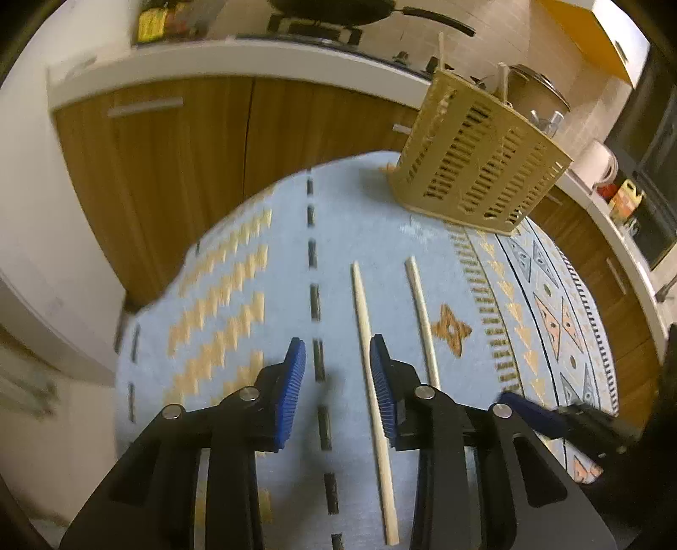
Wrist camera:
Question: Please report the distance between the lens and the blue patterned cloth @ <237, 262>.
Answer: Around 17.3 centimeters.

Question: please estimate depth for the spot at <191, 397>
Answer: Looks like 11.8 centimeters.

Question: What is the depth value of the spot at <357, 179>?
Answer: It's 26.6 centimeters away.

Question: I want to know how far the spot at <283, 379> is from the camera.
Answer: 8.9 centimeters, roughly.

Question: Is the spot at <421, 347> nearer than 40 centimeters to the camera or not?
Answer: Yes.

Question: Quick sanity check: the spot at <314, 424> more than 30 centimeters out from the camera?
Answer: No.

